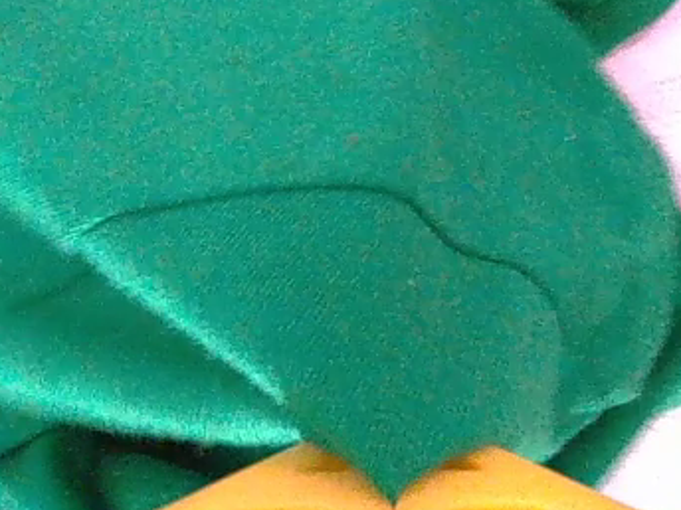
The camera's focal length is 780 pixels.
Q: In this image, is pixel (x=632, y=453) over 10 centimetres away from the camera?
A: yes
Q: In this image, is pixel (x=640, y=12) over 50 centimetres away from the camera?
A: no
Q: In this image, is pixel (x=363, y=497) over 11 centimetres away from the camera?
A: no
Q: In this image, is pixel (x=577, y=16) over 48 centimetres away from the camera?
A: no
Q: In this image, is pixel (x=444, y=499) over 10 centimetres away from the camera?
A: no
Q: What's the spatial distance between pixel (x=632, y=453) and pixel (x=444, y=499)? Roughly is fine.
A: around 0.17 metres
